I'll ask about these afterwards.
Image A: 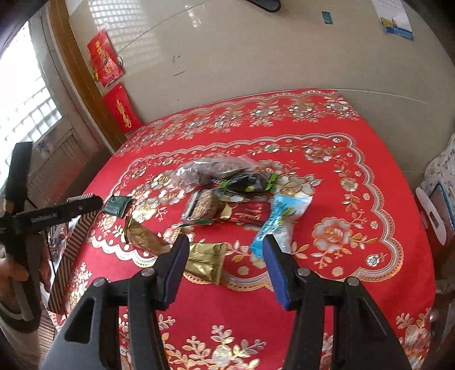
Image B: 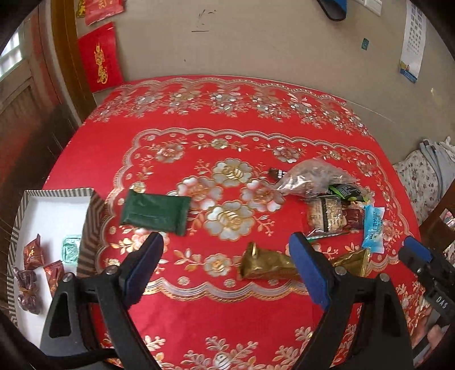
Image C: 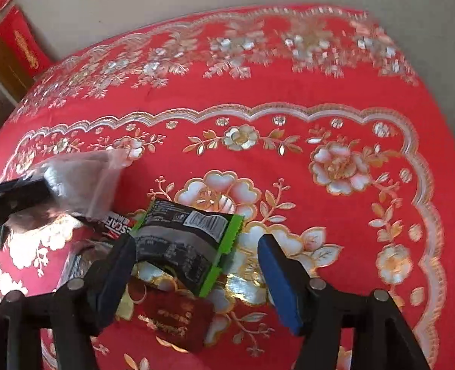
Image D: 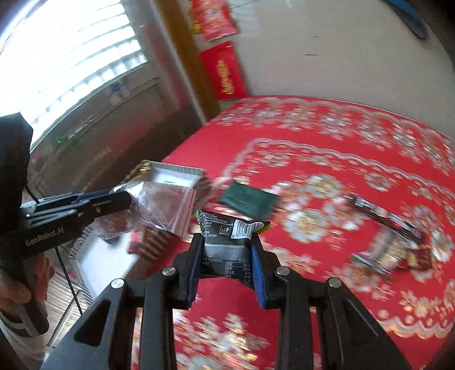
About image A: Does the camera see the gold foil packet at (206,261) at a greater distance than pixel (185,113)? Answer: no
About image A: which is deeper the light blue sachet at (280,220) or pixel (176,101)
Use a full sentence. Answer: In terms of distance to the camera, between the light blue sachet at (280,220) and pixel (176,101) the larger belongs to pixel (176,101).
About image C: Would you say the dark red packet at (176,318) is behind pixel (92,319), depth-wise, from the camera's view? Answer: yes
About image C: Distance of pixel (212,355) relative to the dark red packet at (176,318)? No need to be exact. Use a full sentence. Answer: Between the dark red packet at (176,318) and pixel (212,355), the distance is 3 cm.
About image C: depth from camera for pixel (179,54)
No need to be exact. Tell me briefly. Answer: The z-distance from the camera to pixel (179,54) is 29 cm.
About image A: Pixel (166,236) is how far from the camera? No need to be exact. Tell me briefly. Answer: Pixel (166,236) lies at roughly 24 cm from the camera.
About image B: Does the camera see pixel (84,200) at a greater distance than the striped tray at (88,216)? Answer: yes
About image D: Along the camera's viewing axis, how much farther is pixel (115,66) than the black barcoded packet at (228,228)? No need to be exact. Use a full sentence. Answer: From the camera, pixel (115,66) is more distant than the black barcoded packet at (228,228) by 29 cm.
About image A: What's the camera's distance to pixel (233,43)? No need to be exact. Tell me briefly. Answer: The photo places pixel (233,43) at a depth of 41 cm.
